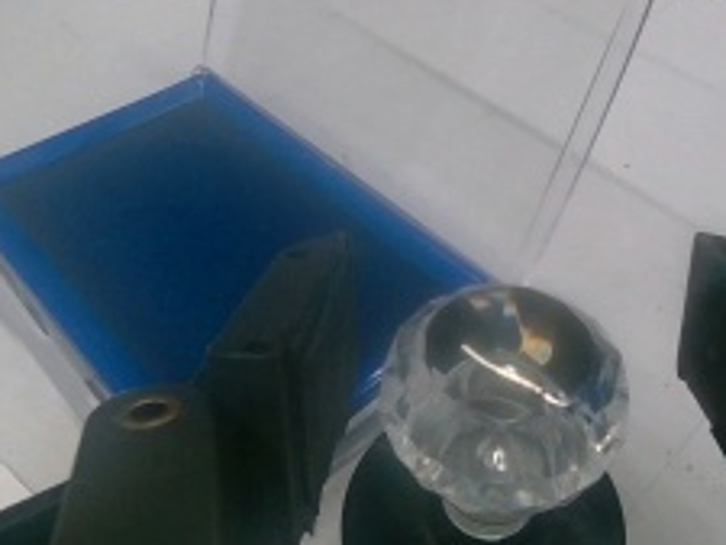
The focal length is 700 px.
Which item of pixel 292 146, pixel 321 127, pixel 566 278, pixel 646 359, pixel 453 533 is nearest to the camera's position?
pixel 453 533

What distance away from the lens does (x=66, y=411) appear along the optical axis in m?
0.175

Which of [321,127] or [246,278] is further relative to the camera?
[321,127]

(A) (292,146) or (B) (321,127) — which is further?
(B) (321,127)

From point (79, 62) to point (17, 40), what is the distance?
0.032 metres

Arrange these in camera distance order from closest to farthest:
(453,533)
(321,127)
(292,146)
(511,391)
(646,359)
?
(511,391), (453,533), (646,359), (292,146), (321,127)

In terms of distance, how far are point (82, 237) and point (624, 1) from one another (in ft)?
0.479

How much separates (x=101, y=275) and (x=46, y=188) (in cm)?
4.0

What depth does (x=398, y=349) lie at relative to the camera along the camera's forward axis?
98 millimetres

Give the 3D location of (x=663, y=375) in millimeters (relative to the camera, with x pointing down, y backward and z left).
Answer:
(26, -170, -76)

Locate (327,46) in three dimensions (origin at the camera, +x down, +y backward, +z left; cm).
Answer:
(-7.0, -22.0, 1.0)

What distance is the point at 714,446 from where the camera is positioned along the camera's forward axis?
0.156 meters

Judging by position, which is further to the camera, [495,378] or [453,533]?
[453,533]

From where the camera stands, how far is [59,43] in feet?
0.943

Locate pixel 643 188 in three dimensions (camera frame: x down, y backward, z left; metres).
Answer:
(-0.027, -0.218, -0.091)

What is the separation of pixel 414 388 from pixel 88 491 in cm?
4.3

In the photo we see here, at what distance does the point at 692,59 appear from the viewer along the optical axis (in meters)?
0.267

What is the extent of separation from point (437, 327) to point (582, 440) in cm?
2.4

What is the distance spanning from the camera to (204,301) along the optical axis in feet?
0.580

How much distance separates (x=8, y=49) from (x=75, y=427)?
0.586 feet

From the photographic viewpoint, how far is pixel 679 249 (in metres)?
0.199

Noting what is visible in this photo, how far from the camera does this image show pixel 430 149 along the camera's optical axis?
214mm

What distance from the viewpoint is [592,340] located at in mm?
93
